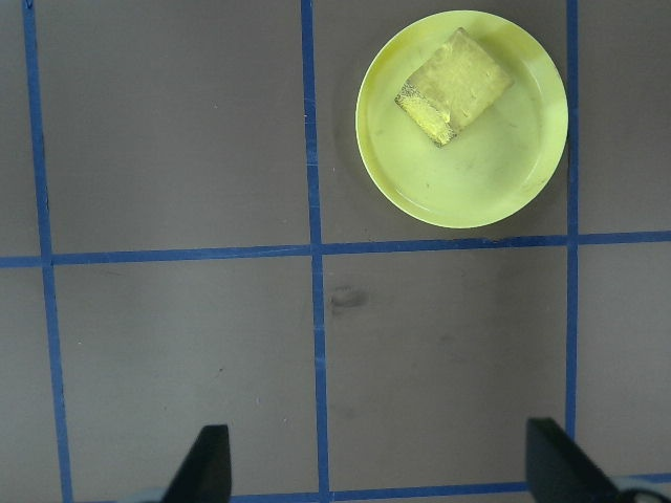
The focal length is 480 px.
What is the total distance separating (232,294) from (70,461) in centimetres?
22.3

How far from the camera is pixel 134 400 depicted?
0.453m

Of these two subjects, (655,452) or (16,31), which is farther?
(655,452)

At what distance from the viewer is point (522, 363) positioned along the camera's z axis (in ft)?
1.508

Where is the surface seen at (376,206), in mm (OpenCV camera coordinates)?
(34, -40, 442)

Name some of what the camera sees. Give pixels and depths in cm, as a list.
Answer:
- yellow block [453, 86]: 39.4 cm

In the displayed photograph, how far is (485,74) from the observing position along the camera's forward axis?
15.24 inches

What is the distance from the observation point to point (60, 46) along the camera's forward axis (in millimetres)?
422

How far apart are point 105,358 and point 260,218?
0.195 m

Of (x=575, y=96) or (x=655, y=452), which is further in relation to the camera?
(x=655, y=452)

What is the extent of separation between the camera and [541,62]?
16.53 inches

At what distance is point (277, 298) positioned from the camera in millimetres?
447

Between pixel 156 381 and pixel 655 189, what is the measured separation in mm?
497

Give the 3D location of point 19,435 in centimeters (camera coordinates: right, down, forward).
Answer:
(-30.1, 17.4, 45.3)

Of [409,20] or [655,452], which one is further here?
[655,452]

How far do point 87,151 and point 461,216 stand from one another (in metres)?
0.339

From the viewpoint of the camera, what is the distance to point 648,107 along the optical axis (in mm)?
440

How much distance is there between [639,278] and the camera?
0.455m
